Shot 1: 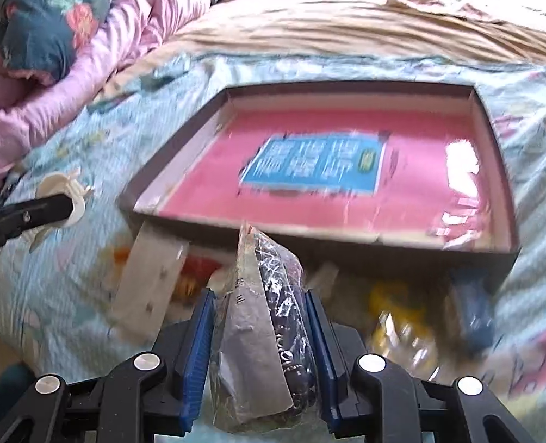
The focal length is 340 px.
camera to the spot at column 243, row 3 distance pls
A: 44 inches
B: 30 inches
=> A
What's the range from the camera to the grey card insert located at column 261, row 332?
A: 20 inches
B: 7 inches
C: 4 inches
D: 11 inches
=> C
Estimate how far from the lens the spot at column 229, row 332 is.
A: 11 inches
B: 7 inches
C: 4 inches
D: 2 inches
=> C
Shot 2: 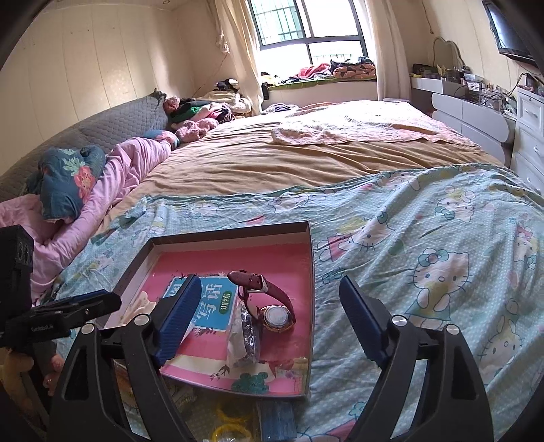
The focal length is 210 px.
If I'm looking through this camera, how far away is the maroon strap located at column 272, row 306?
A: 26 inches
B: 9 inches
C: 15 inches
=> B
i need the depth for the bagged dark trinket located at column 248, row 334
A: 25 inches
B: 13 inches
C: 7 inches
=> C
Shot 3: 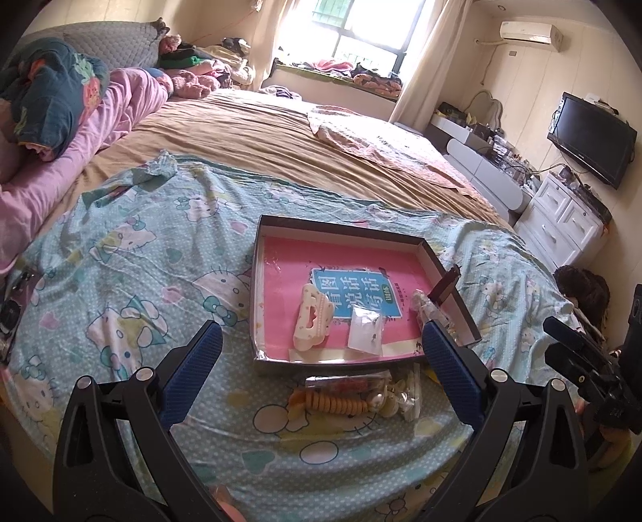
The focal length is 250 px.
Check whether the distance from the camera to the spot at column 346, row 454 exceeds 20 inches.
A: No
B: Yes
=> A
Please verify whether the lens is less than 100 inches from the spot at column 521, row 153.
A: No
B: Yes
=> B
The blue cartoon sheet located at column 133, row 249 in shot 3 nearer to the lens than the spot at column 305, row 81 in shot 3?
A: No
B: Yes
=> B
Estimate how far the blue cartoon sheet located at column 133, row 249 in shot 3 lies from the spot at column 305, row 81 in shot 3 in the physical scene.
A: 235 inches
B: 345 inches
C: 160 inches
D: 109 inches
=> D
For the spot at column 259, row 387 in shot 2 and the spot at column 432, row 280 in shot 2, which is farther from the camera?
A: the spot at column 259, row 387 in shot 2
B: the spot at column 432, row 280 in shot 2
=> B
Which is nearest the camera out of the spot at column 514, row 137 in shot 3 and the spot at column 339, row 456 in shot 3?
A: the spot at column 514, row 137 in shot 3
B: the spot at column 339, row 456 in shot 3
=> B
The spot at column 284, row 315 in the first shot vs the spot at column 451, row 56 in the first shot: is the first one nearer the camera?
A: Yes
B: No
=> A
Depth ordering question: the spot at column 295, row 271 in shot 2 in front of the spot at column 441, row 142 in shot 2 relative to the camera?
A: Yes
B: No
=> A
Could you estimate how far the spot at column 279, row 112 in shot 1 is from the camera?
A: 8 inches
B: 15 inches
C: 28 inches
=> B
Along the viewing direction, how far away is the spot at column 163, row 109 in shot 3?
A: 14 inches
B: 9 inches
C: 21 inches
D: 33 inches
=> D
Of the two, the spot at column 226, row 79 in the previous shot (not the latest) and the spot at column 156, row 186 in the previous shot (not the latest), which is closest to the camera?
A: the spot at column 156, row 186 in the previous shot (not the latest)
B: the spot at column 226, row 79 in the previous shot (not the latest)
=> A
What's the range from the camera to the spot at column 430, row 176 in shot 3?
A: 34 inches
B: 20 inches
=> A
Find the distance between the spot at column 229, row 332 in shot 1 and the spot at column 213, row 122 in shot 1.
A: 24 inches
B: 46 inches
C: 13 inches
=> C
